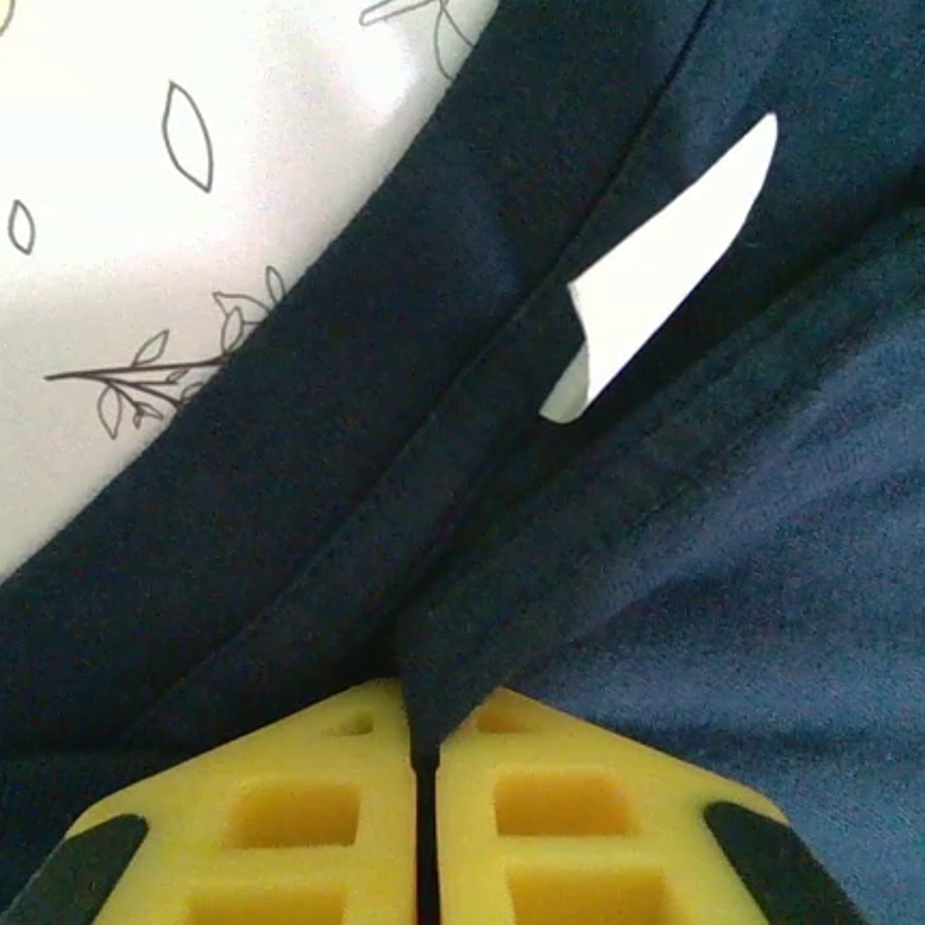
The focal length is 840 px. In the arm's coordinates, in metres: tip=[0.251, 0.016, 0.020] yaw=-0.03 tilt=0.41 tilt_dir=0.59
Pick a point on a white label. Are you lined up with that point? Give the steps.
White label: at (659, 271)
Spot straight below the gripper: (411, 696)
Error right in the picture ≈ 0.028 m
Error up in the picture ≈ 0.049 m
Picture right, in the arm's axes = (cos(yaw), sin(yaw)) = (cos(-0.03), sin(-0.03)) = (1.000, -0.030)
Picture up, in the arm's axes = (-sin(yaw), cos(yaw)) = (0.030, 1.000)
Move = error right × picture right + error up × picture up = 0.028 × (1.000, -0.030) + 0.049 × (0.030, 1.000) = (0.029, 0.048) m
Target = tip + move = (0.251, 0.016) + (0.029, 0.048) = (0.280, 0.064) m
Distance to move = √(0.029² + 0.048²) = 0.056 m
Lined up (within 0.02 m)? 0.056 ≥ 0.02, so no
